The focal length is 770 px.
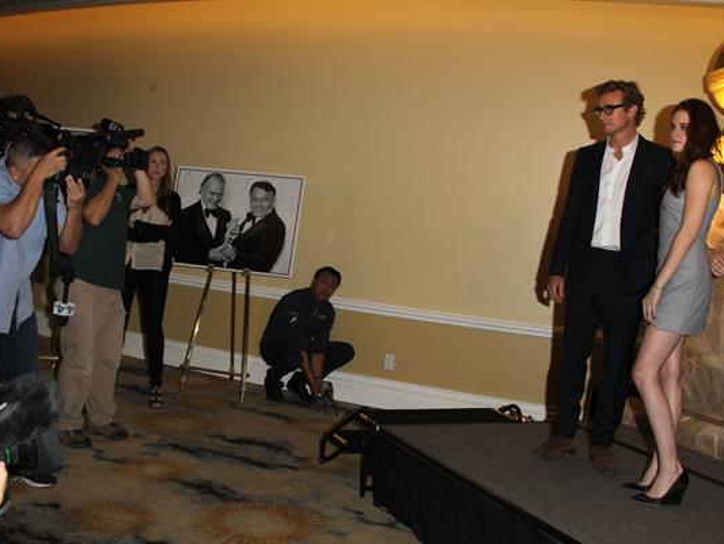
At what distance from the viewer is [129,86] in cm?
631

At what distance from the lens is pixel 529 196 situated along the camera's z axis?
501cm

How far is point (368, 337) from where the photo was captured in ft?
17.6

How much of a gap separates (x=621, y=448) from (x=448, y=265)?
1910 mm

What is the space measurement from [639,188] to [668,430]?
0.93 meters

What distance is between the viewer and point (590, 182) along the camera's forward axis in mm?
3176

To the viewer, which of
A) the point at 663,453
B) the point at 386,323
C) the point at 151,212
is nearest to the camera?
the point at 663,453

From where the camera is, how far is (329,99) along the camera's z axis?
5.54 metres

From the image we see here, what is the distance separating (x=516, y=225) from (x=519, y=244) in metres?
0.13

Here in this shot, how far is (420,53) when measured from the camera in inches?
207

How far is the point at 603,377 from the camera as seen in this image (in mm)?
3038

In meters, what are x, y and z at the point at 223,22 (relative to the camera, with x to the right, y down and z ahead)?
(-1.07, -1.92, 5.90)

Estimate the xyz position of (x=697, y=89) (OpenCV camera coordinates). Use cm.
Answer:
(203, -111, 471)

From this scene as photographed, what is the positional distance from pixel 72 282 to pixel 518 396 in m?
2.92

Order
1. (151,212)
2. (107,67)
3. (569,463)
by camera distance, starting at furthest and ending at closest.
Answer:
(107,67) → (151,212) → (569,463)

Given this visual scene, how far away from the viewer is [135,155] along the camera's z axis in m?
3.18

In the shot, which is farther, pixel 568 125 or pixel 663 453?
pixel 568 125

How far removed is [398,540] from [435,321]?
91.6 inches

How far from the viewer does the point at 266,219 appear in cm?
546

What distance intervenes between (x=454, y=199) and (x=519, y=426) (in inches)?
74.4

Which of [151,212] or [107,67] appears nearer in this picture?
[151,212]

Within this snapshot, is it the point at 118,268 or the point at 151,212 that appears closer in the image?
the point at 118,268

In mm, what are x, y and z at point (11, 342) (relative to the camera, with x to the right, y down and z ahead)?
(-1224, 244, 2667)
